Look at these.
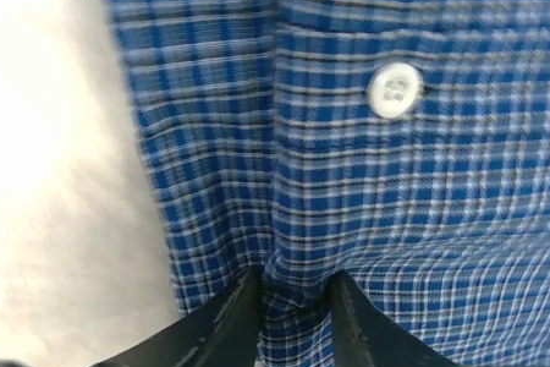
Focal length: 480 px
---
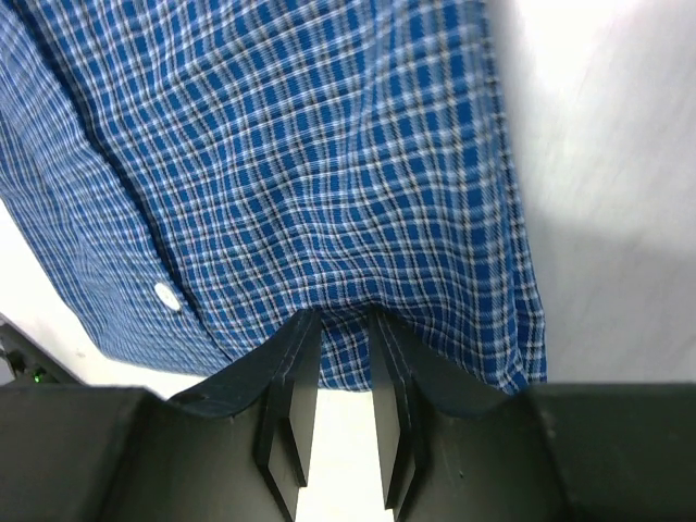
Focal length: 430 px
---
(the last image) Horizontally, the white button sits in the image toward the left.
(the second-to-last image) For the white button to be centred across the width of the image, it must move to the left.
